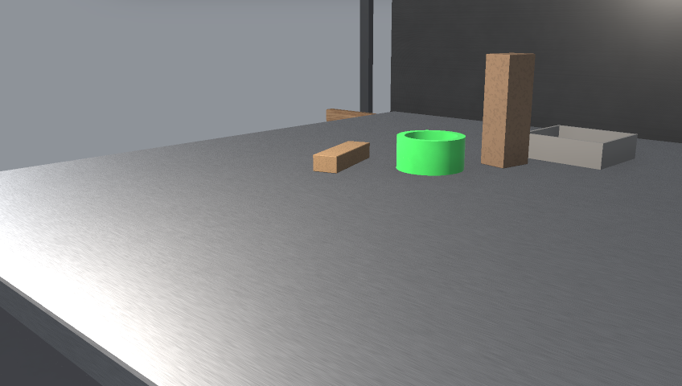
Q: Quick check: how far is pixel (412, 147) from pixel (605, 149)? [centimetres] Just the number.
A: 28.3
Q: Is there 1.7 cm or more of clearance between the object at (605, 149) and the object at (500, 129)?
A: Yes
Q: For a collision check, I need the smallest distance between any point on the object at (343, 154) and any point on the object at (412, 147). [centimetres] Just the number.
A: 6.0
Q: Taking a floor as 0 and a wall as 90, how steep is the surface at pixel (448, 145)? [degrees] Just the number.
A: 90
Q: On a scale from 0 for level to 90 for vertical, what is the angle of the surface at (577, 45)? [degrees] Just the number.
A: 90
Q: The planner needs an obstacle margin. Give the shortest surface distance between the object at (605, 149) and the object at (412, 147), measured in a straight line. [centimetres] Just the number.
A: 12.3
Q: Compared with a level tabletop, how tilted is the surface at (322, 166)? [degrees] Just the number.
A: 90
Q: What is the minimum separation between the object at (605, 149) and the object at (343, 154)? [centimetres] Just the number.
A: 23.6
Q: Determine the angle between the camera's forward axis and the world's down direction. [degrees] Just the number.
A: 75
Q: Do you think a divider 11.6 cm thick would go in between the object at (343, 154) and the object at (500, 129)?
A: Yes
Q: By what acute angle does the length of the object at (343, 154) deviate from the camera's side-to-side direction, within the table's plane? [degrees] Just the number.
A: 65
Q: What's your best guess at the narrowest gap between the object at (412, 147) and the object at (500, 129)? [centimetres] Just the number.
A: 3.6
